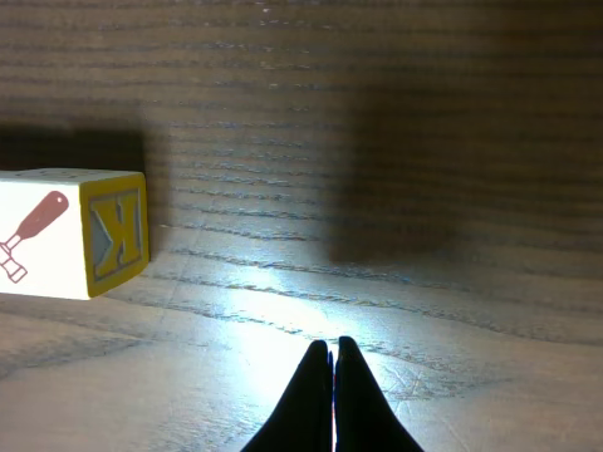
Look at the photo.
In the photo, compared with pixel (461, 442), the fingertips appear higher.
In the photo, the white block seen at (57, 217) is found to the left of the gripper.
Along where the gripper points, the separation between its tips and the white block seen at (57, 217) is 1.6 cm.
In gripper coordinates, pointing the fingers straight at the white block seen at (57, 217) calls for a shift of 6.4 cm left and 3.2 cm up.
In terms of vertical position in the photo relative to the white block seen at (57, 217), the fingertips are further down.
